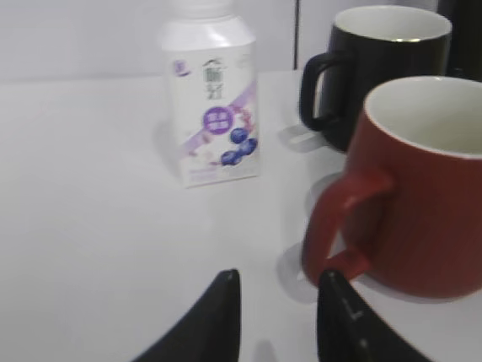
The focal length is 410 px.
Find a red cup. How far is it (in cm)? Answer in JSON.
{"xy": [430, 204], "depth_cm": 17.0}
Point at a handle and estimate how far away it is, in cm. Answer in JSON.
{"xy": [350, 190], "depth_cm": 17.3}
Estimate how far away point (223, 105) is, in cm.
25.0
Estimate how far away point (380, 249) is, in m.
0.196
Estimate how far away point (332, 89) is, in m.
0.296
